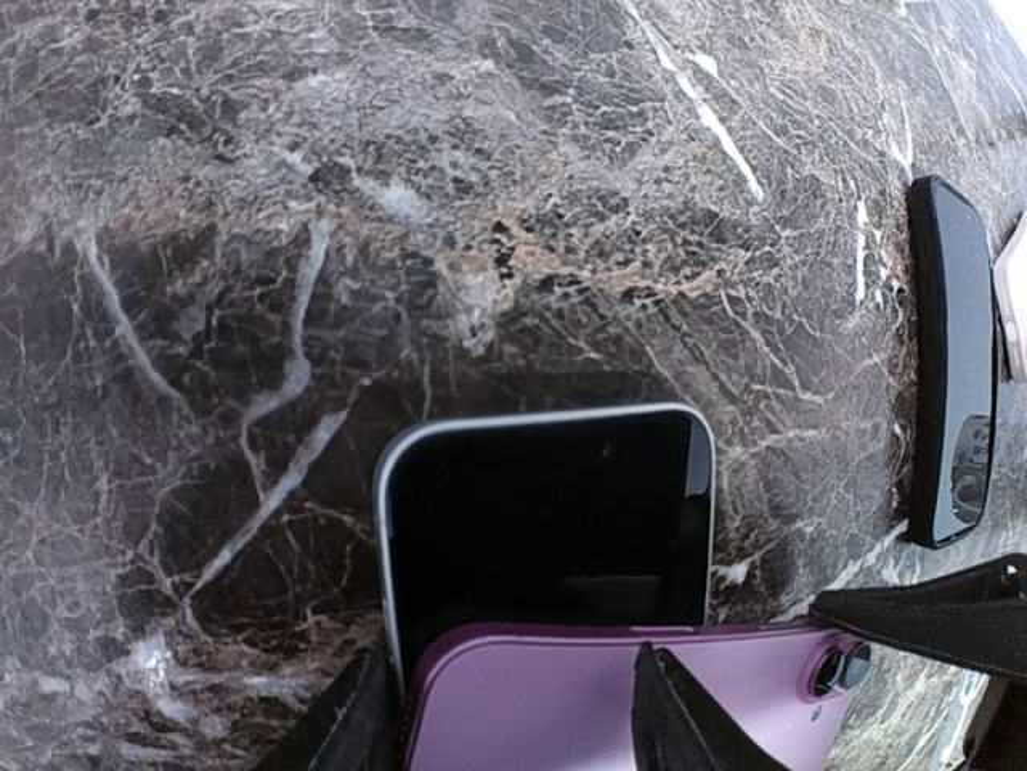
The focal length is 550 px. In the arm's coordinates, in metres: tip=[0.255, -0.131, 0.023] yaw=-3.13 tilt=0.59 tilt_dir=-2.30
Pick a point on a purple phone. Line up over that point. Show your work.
Purple phone: pixel (548, 699)
Where the gripper would land: (513, 680)
Error right in the picture ≈ 0.004 m
Error up in the picture ≈ -0.002 m
Picture right, in the arm's axes = (cos(yaw), sin(yaw)) = (cos(-3.13), sin(-3.13)) = (-1.000, -0.012)
Picture up, in the arm's axes = (-sin(yaw), cos(yaw)) = (0.012, -1.000)
Move = error right * picture right + error up * picture up = 0.004 * (-1.000, -0.012) + (-0.002) * (0.012, -1.000) = (-0.004, 0.002) m
New position = tip + move = (0.255, -0.131) + (-0.004, 0.002) = (0.251, -0.129) m
Distance to move = sqrt((-0.004)^2 + 0.002^2) = 0.004 m
Lined up before moving (within 0.02 m)? 0.004 < 0.02, so yes
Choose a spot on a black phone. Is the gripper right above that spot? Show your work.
Black phone: pixel (548, 513)
Where the gripper would land: (513, 680)
Error right in the picture ≈ 0.008 m
Error up in the picture ≈ 0.031 m
Picture right, in the arm's axes = (cos(yaw), sin(yaw)) = (cos(-3.13), sin(-3.13)) = (-1.000, -0.012)
Picture up, in the arm's axes = (-sin(yaw), cos(yaw)) = (0.012, -1.000)
Move = error right * picture right + error up * picture up = 0.008 * (-1.000, -0.012) + 0.031 * (0.012, -1.000) = (-0.008, -0.031) m
New position = tip + move = (0.255, -0.131) + (-0.008, -0.031) = (0.247, -0.162) m
Distance to move = sqrt((-0.008)^2 + (-0.031)^2) = 0.032 m
Lined up (within 0.02 m)? 0.032 >= 0.02, so no
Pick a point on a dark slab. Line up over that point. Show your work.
Dark slab: pixel (953, 360)
Where the gripper would land: (513, 680)
Error right in the picture ≈ 0.188 m
Error up in the picture ≈ 0.061 m
Picture right, in the arm's axes = (cos(yaw), sin(yaw)) = (cos(-3.13), sin(-3.13)) = (-1.000, -0.012)
Picture up, in the arm's axes = (-sin(yaw), cos(yaw)) = (0.012, -1.000)
Move = error right * picture right + error up * picture up = 0.188 * (-1.000, -0.012) + 0.061 * (0.012, -1.000) = (-0.187, -0.063) m
New position = tip + move = (0.255, -0.131) + (-0.187, -0.063) = (0.068, -0.194) m
Distance to move = sqrt((-0.187)^2 + (-0.063)^2) = 0.197 m
Lined up before moving (within 0.02 m)? 0.197 >= 0.02, so no
